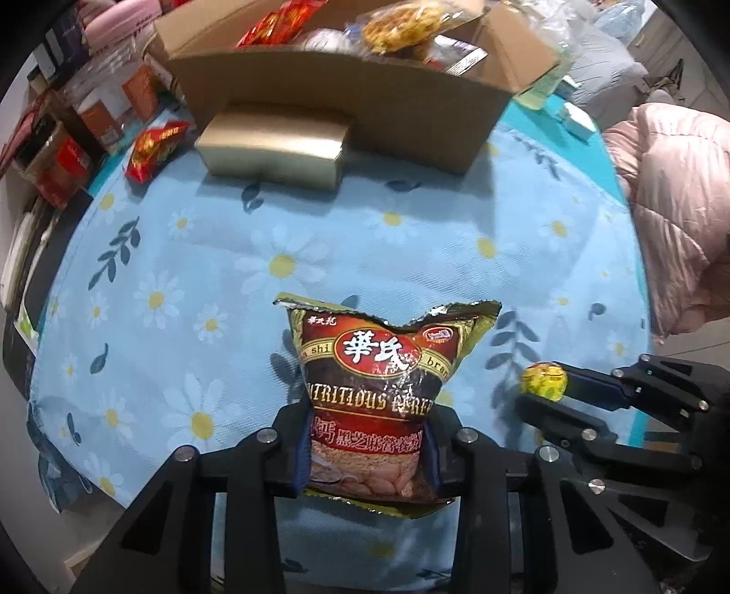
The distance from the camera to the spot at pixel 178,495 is 5 centimetres.
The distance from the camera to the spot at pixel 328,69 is 11 centimetres.
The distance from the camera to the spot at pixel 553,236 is 18 centimetres.
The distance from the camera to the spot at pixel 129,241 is 15 centimetres.
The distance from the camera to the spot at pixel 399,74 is 11 centimetres.
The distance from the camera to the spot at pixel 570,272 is 18 centimetres.
